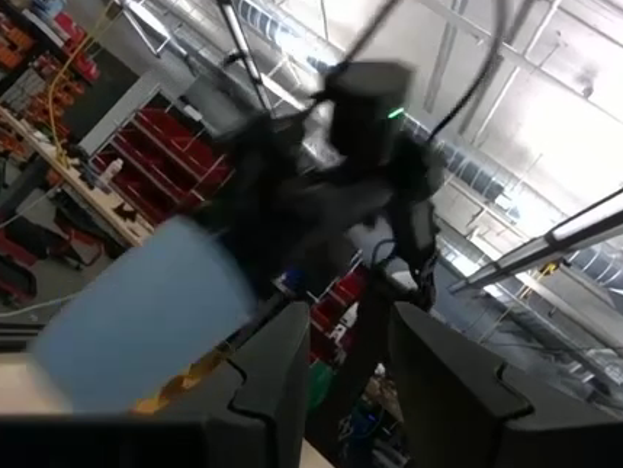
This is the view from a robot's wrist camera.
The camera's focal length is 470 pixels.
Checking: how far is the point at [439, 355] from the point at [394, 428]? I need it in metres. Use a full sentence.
A string stretched from the point at [439, 355] to the point at [394, 428] would measure 2.86 m.
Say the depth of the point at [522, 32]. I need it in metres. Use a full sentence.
From where the picture was taken, the point at [522, 32] is about 2.55 m away.
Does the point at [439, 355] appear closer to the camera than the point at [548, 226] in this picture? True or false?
True.
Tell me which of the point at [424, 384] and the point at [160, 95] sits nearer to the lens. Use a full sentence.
For the point at [424, 384] versus the point at [160, 95], closer to the camera is the point at [424, 384].
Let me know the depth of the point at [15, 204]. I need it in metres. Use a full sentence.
From the look of it, the point at [15, 204] is 2.58 m from the camera.
